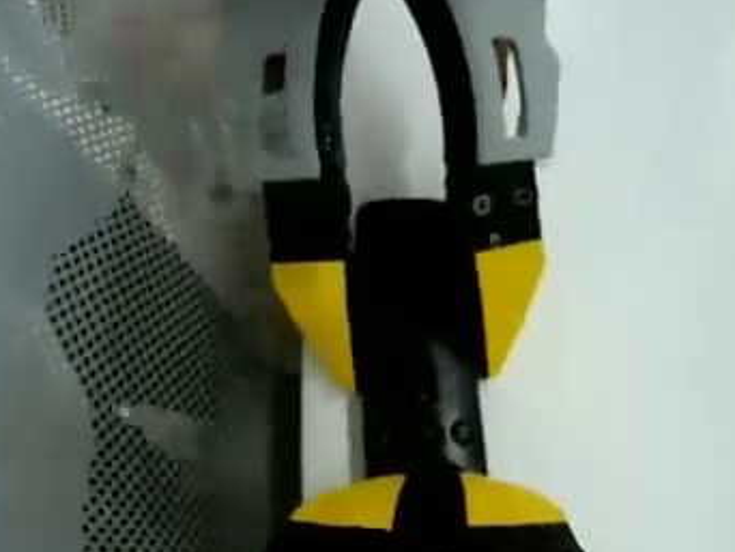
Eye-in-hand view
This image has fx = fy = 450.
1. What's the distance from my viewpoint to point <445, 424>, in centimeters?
Estimated at 13.7 cm.
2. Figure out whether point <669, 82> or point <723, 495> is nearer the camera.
Going with point <723, 495>.
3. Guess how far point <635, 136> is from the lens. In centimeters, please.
Approximately 18.8 cm.
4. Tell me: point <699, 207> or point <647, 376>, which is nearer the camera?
Point <647, 376> is closer to the camera.
